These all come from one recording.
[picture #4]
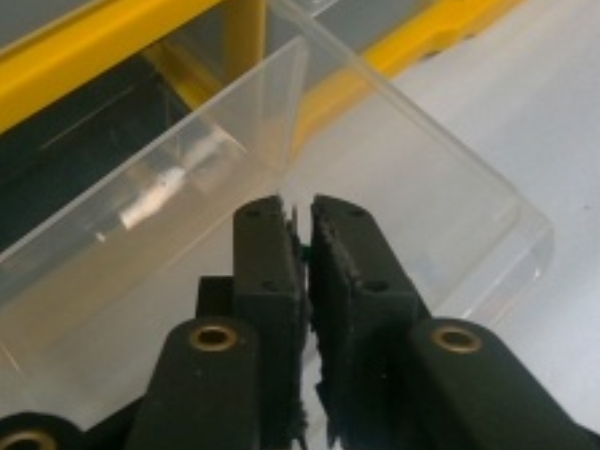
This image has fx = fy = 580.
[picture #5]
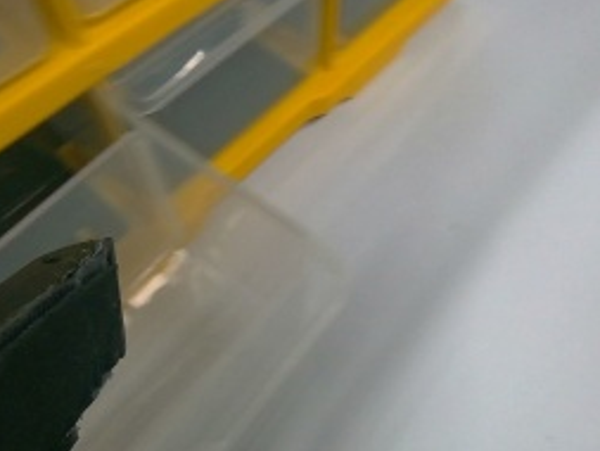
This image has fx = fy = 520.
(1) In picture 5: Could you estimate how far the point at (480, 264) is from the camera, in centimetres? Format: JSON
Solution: {"result_cm": 25.0}
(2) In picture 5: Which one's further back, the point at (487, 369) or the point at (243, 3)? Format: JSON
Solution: {"result": "point at (487, 369)"}
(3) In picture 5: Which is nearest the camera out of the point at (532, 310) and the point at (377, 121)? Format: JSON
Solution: {"result": "point at (532, 310)"}
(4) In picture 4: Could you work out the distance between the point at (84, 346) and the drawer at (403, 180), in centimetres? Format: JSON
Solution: {"result_cm": 14.5}
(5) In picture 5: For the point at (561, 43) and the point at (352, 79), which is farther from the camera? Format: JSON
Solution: {"result": "point at (561, 43)"}
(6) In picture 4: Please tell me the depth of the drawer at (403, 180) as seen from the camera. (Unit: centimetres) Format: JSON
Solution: {"result_cm": 25.3}
